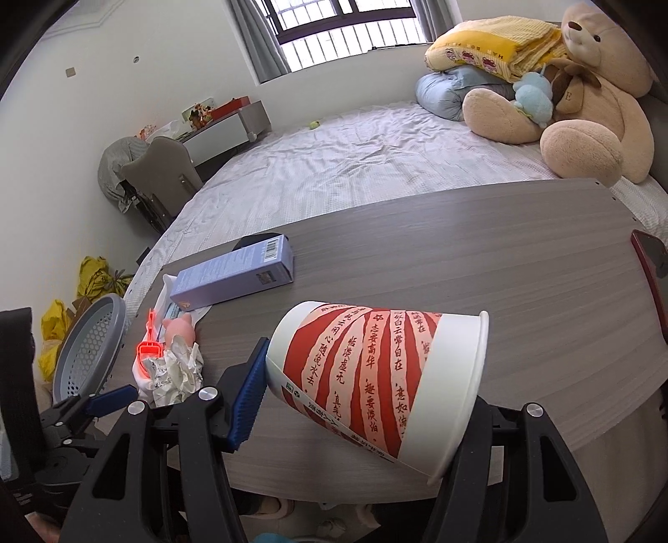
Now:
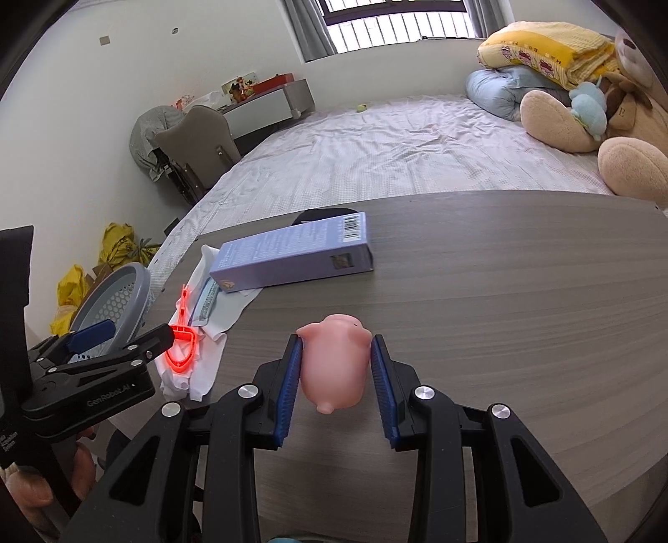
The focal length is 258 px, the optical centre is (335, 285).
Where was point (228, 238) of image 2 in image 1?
[183, 267]
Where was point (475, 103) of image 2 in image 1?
[424, 107]
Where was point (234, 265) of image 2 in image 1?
[187, 289]
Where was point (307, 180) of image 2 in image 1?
[259, 203]
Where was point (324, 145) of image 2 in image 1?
[277, 166]
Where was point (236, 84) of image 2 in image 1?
[195, 110]
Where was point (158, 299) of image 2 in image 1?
[133, 323]
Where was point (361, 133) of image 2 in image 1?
[311, 152]
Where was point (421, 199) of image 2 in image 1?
[340, 215]
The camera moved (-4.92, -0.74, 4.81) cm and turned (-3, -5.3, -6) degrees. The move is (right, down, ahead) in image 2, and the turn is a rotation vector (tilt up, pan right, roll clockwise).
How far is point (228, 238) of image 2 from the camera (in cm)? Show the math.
Match in image 1: (183, 267)
Lens distortion: too large to triangulate
Estimated depth ≈ 33.0 cm
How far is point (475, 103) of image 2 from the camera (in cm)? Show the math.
Match in image 1: (424, 107)
Lens distortion: too large to triangulate
Estimated depth ≈ 91.8 cm
